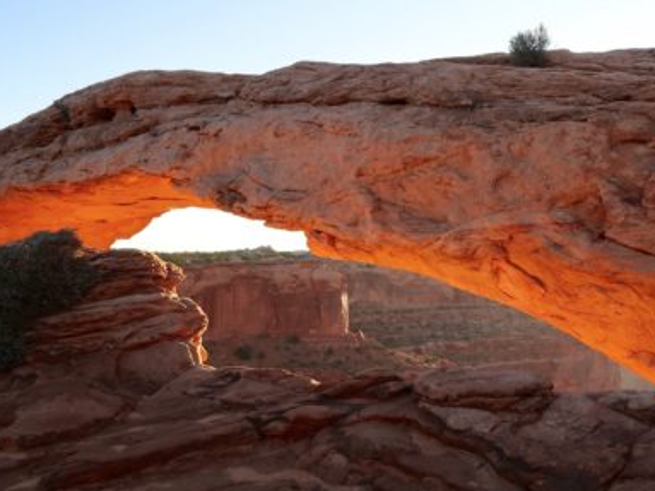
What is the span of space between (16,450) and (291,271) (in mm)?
27754

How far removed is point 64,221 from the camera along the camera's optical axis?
18872 millimetres

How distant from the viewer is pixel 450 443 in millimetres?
7047

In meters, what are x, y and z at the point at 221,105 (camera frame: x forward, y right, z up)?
(14.40, -2.27, 3.02)

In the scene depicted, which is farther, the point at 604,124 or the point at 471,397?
the point at 604,124

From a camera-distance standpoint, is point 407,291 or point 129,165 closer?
point 129,165

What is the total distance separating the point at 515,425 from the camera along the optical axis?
7.03m

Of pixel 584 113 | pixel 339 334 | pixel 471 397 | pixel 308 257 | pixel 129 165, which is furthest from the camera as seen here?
pixel 308 257

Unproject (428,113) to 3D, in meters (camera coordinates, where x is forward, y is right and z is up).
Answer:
(11.69, 1.80, 2.35)

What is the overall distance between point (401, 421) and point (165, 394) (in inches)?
135

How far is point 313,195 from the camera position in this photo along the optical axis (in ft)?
40.7

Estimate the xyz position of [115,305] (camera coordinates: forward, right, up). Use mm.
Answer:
(10696, -3317, -935)

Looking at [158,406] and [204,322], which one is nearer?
[158,406]

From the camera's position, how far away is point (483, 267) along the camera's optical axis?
36.2ft

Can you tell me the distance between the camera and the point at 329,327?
35331 millimetres

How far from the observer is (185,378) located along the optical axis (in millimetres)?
9572

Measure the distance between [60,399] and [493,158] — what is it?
292 inches

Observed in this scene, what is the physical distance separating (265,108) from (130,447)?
7806mm

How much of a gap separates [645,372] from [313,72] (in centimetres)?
846

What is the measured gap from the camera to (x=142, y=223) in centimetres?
1994

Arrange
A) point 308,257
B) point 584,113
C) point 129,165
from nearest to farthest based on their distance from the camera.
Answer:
1. point 584,113
2. point 129,165
3. point 308,257

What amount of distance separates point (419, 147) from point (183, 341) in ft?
16.7

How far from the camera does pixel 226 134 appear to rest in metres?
13.7
